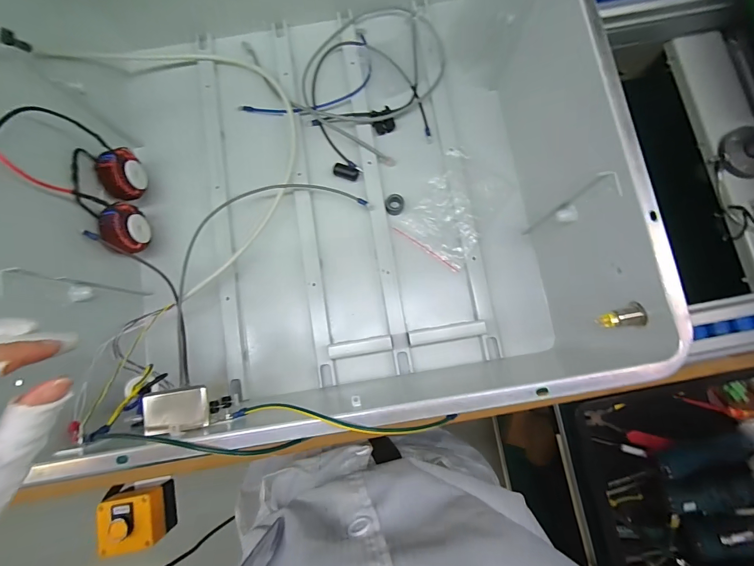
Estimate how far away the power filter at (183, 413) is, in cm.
33.9
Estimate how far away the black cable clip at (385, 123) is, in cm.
56.4
